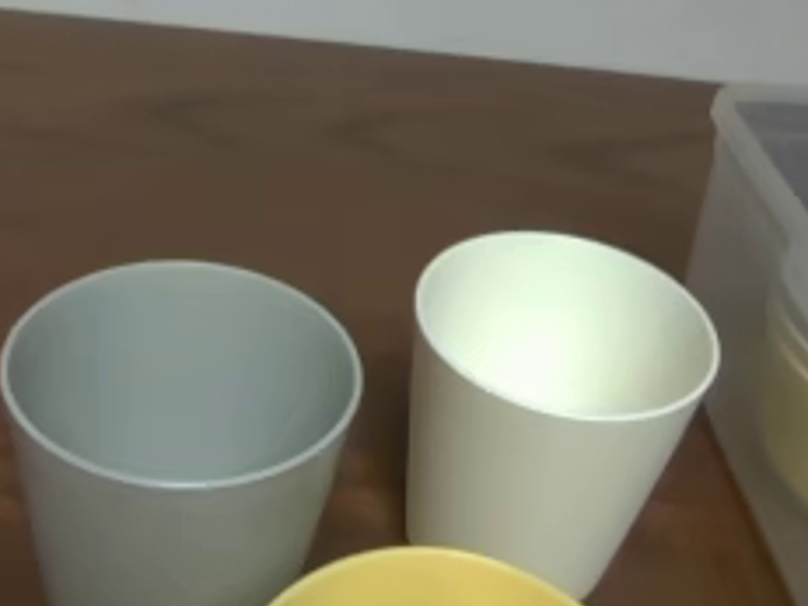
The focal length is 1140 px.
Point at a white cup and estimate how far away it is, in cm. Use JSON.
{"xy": [564, 348], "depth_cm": 32.2}
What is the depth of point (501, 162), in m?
0.53
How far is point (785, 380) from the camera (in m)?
0.33
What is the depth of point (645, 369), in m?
0.30
